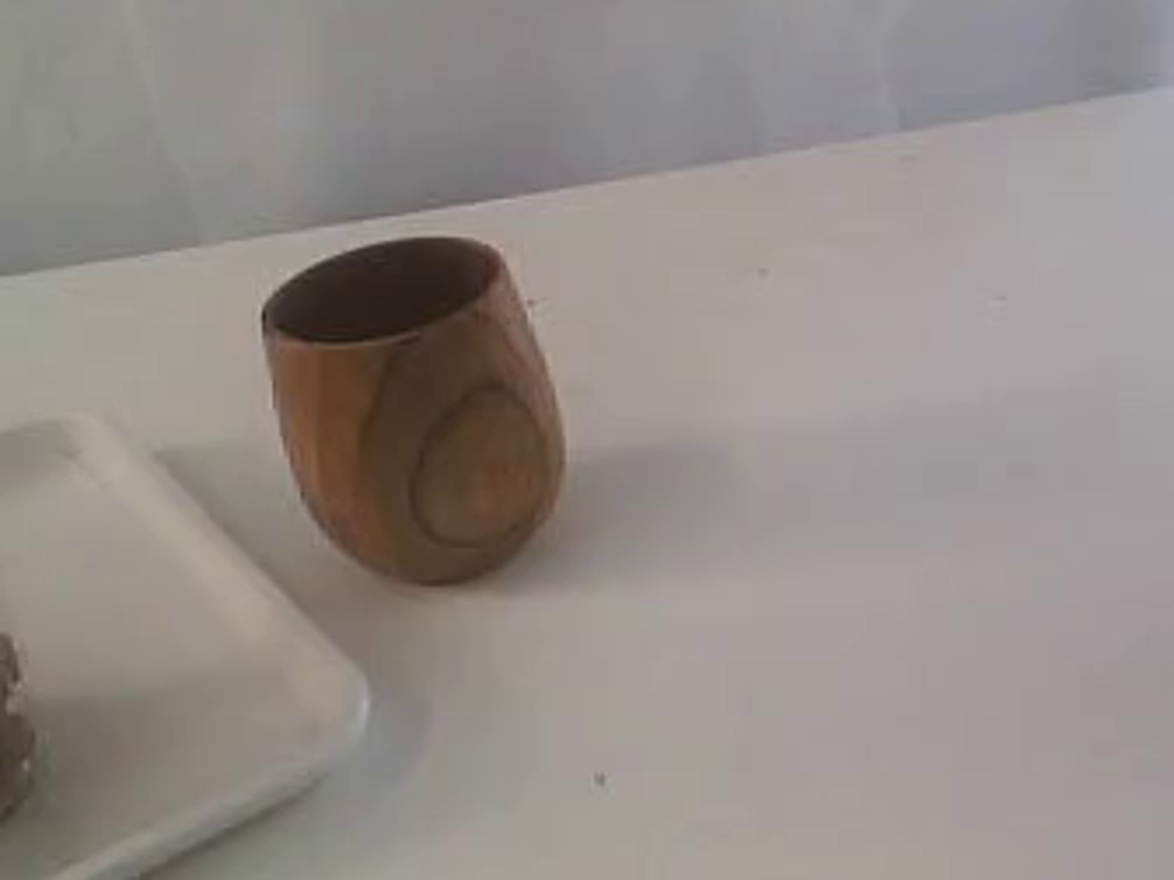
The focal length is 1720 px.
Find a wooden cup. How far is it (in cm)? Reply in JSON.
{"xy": [417, 410], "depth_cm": 47.0}
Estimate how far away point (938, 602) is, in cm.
44.9
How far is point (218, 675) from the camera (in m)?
0.478
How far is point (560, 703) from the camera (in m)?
0.440
